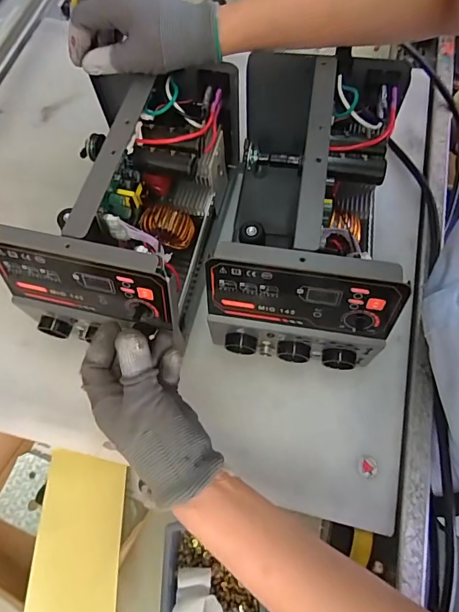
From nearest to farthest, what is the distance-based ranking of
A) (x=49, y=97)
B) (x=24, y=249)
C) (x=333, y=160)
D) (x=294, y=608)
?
(x=294, y=608), (x=24, y=249), (x=333, y=160), (x=49, y=97)

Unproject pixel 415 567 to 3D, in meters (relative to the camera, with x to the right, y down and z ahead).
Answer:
(0.154, 0.217, 0.358)

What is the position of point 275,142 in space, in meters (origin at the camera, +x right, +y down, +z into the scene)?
(0.056, -0.199, 0.511)

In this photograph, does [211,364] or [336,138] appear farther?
[211,364]

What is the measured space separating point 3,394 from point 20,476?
105mm

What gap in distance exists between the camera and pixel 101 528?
0.410 meters

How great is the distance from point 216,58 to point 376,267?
9.52 inches

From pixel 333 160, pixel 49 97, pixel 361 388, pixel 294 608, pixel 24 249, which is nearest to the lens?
pixel 294 608

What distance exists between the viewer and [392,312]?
331 mm

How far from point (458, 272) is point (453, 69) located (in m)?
0.440

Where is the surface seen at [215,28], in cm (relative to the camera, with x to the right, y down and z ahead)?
(-1.2, -24.0, 36.2)

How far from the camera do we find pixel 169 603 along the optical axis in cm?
39.0

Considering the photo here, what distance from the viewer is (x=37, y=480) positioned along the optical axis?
469 millimetres

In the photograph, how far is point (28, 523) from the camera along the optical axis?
17.83 inches

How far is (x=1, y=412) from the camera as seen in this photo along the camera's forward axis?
16.74 inches

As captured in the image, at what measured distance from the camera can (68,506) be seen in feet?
1.393

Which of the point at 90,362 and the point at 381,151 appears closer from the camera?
the point at 90,362

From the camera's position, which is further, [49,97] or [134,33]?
[49,97]

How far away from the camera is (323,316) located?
35.0 cm

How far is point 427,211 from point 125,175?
1.127 feet

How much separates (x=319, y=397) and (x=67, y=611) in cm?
29.2

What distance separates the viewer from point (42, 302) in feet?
1.263

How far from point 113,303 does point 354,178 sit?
0.238 meters
